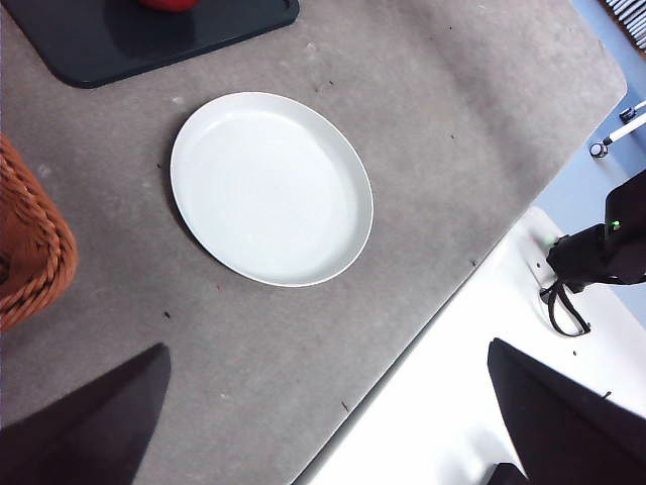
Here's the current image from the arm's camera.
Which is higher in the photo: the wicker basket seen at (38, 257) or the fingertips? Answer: The wicker basket seen at (38, 257) is higher in the photo.
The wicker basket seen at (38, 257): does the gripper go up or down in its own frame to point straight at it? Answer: Move down.
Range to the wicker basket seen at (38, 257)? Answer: About 267 millimeters from the camera.
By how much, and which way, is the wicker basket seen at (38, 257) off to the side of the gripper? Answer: Estimate: 170 millimeters to the left.
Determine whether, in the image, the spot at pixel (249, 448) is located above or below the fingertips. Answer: In the image, the spot at pixel (249, 448) is below the fingertips.
